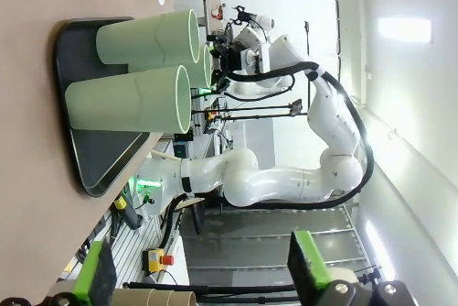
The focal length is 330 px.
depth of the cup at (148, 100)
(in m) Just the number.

0.378

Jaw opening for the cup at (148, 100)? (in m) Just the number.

0.069

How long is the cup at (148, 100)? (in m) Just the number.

0.170

